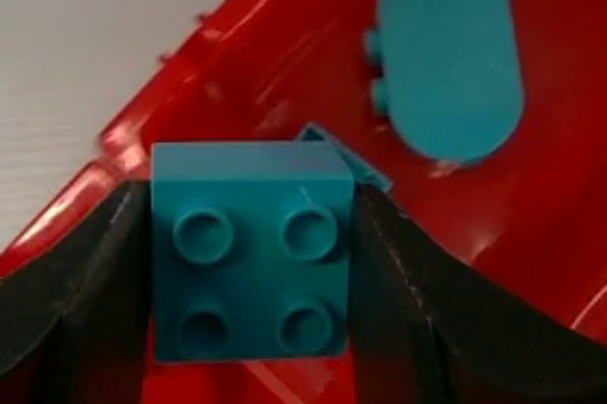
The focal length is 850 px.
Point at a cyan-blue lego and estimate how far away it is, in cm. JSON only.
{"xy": [251, 214], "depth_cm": 13.1}
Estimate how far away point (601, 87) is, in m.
0.27
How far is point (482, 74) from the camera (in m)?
0.24
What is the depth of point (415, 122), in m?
0.25
